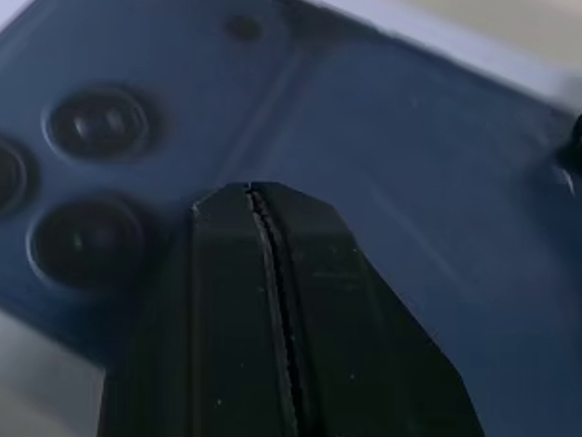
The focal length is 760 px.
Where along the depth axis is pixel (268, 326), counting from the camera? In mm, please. 68 mm
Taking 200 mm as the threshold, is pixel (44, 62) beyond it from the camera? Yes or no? No
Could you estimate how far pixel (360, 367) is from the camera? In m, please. 0.07 m
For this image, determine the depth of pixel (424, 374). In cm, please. 7 cm
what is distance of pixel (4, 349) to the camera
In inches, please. 4 in
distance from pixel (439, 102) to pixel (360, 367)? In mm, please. 80 mm
